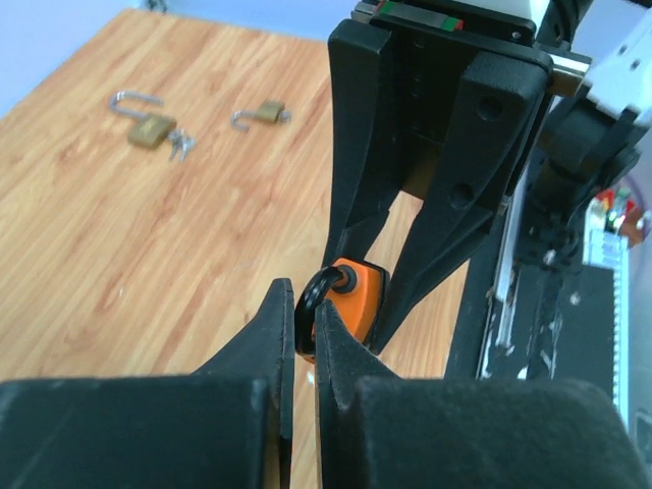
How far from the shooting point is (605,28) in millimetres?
651

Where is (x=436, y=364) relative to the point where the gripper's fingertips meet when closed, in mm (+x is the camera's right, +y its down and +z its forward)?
(112, 97, 281)

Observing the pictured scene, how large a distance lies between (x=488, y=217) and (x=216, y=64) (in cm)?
65.2

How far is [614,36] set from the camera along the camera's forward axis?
0.654 meters

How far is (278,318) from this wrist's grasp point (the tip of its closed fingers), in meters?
0.034

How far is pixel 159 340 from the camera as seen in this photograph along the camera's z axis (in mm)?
445

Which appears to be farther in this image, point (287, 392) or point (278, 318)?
point (278, 318)

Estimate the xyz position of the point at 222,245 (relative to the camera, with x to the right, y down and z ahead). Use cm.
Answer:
(-12.1, 0.1, 51.1)

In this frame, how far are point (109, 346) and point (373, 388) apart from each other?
18.67 inches

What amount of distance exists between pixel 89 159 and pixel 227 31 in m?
0.344

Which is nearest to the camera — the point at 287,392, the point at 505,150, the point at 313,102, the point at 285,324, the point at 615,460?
the point at 615,460

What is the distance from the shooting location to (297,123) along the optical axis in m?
0.625

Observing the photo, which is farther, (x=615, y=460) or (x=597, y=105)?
(x=597, y=105)

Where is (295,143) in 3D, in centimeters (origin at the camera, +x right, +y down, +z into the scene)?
(-4.2, -13.9, 60.4)

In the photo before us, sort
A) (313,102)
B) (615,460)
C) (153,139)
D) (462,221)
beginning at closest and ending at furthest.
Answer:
(615,460) → (462,221) → (153,139) → (313,102)

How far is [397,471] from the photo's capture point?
31 mm

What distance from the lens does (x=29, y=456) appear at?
30 millimetres

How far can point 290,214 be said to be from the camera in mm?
534

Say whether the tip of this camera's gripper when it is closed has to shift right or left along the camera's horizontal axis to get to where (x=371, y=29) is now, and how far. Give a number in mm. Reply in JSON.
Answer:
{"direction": "right", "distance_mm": 20}

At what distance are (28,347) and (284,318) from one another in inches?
17.70

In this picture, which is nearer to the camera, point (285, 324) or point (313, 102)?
point (285, 324)

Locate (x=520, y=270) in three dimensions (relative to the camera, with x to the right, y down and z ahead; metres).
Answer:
(0.213, 0.029, 0.489)

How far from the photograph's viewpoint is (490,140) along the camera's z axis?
0.450ft

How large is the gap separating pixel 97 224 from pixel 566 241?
551 millimetres

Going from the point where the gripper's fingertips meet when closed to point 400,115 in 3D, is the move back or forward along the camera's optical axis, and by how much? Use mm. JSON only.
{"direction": "forward", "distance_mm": 24}

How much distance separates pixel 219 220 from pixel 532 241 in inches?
14.34

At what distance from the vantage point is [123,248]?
51.0 centimetres
